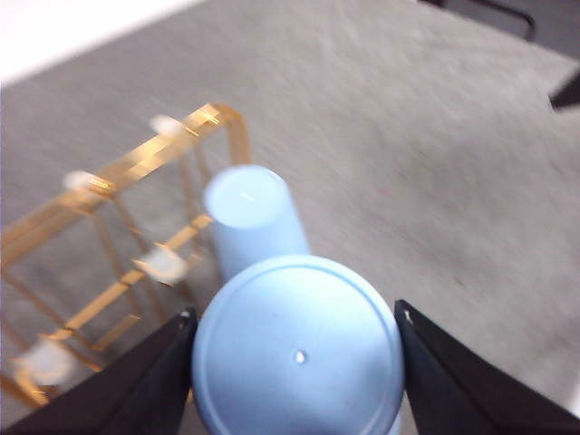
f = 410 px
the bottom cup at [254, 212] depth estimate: 28 centimeters
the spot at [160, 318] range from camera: 38 centimeters
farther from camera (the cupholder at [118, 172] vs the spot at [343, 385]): the cupholder at [118, 172]
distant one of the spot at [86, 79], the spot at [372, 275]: the spot at [86, 79]
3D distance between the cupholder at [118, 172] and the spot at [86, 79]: 45 centimeters
